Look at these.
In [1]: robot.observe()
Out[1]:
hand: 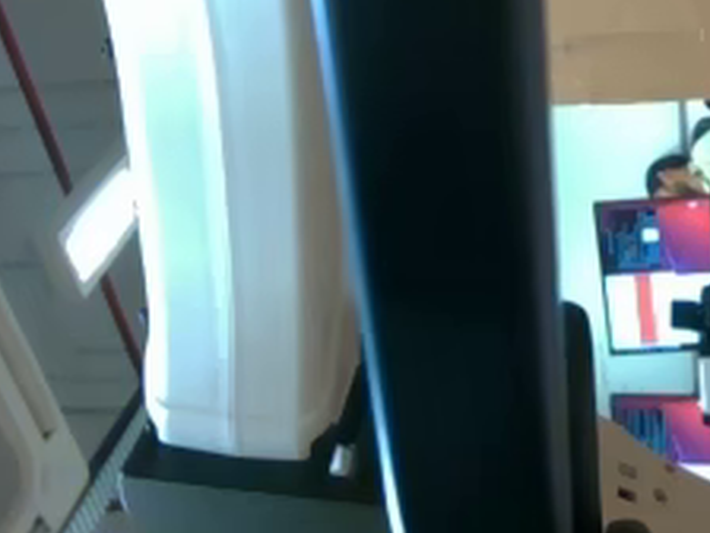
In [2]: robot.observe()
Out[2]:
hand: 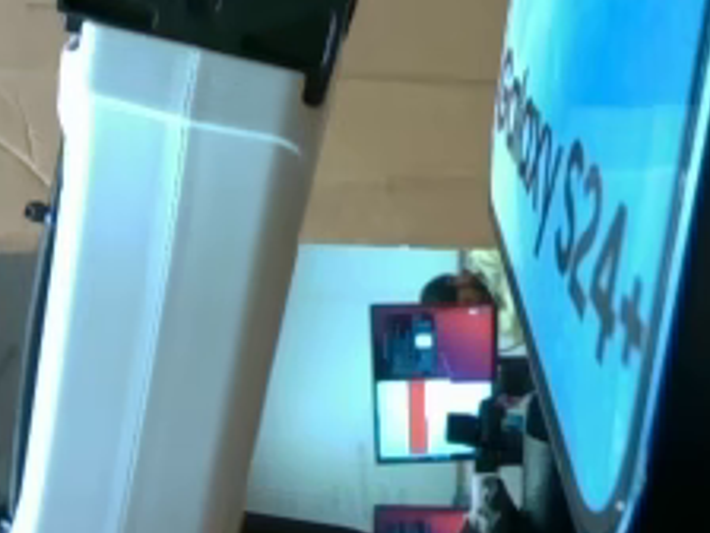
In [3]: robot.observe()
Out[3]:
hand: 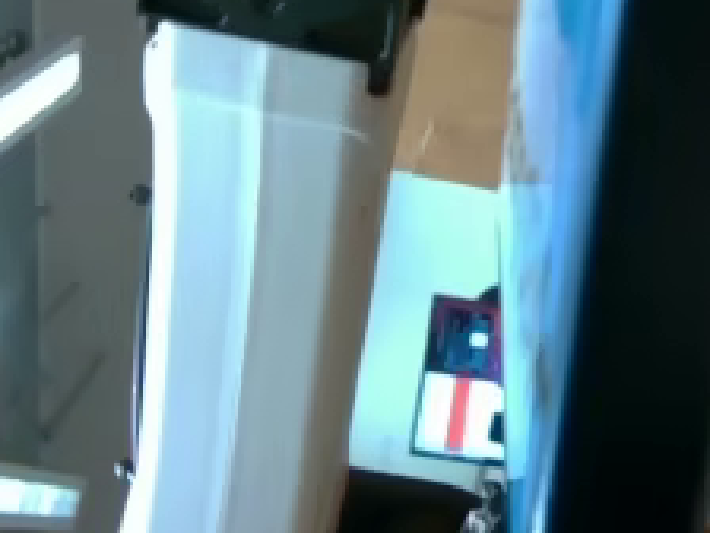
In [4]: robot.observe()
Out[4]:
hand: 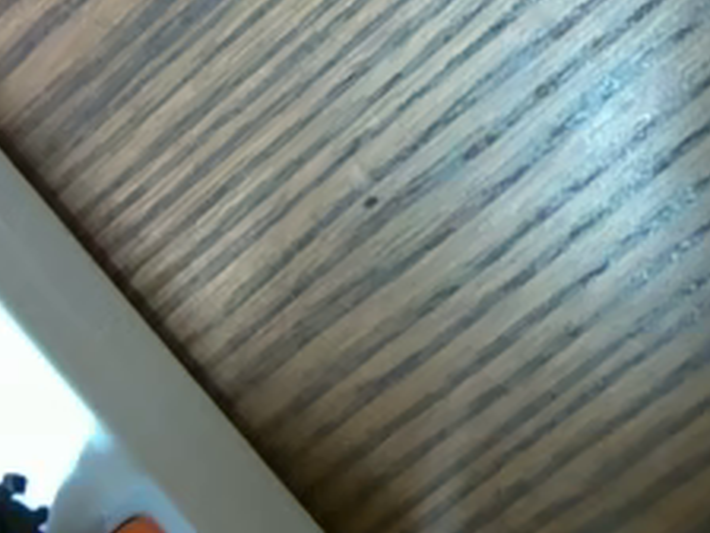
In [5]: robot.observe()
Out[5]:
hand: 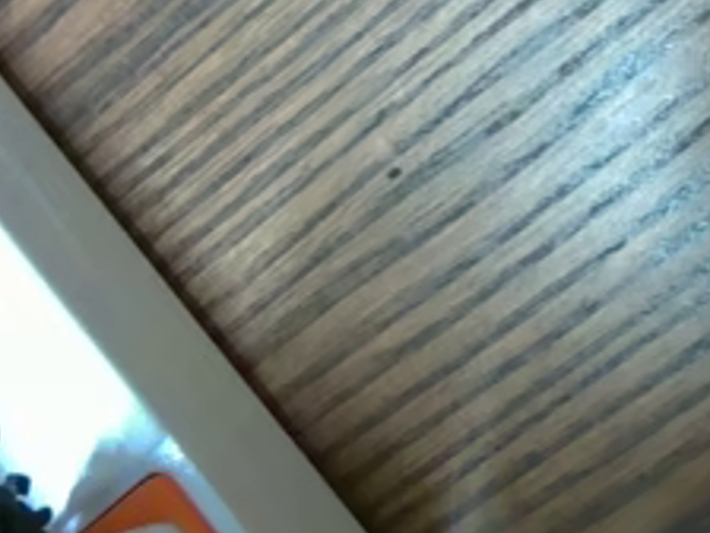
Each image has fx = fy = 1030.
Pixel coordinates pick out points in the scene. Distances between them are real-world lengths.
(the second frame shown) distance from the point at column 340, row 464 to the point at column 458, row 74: 9 feet
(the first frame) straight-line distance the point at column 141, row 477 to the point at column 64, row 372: 11 feet
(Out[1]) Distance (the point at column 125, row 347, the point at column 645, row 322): 5 feet
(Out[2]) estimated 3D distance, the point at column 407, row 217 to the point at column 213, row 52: 2 feet
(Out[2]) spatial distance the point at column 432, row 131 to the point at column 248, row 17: 2 feet
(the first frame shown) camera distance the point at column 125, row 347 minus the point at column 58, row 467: 3 feet
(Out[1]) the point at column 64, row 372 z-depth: 12 feet
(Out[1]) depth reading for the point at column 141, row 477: 1 foot
